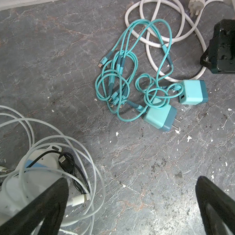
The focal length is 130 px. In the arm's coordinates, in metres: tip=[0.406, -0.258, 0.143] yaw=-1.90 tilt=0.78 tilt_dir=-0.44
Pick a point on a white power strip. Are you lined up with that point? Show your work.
White power strip: pixel (12, 189)
Going straight down, the gripper lands at: (123, 170)
Offset right in the picture ≈ -0.108 m
Offset up in the picture ≈ -0.007 m
Picture right, in the arm's axes = (cos(yaw), sin(yaw)) = (cos(-1.90), sin(-1.90)) = (-0.323, -0.946)
Picture up, in the arm's axes = (-sin(yaw), cos(yaw)) = (0.946, -0.323)
Move = offset right * picture right + offset up * picture up = -0.108 * (-0.323, -0.946) + (-0.007) * (0.946, -0.323) = (0.028, 0.104) m
New position = tip + move = (0.406, -0.258) + (0.028, 0.104) = (0.434, -0.154) m
Length of the move = sqrt(0.028^2 + 0.104^2) = 0.108 m
Lined up (within 0.02 m)? 0.108 >= 0.02, so no
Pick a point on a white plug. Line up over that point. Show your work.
White plug: pixel (193, 8)
Going straight down, the gripper lands at: (123, 170)
Offset right in the picture ≈ 0.162 m
Offset up in the picture ≈ 0.335 m
Picture right, in the arm's axes = (cos(yaw), sin(yaw)) = (cos(-1.90), sin(-1.90)) = (-0.323, -0.946)
Picture up, in the arm's axes = (-sin(yaw), cos(yaw)) = (0.946, -0.323)
Move = offset right * picture right + offset up * picture up = 0.162 * (-0.323, -0.946) + 0.335 * (0.946, -0.323) = (0.265, -0.261) m
New position = tip + move = (0.406, -0.258) + (0.265, -0.261) = (0.671, -0.519) m
Length of the move = sqrt(0.265^2 + (-0.261)^2) = 0.372 m
Lined up before the move (within 0.02 m)? 0.372 >= 0.02, so no
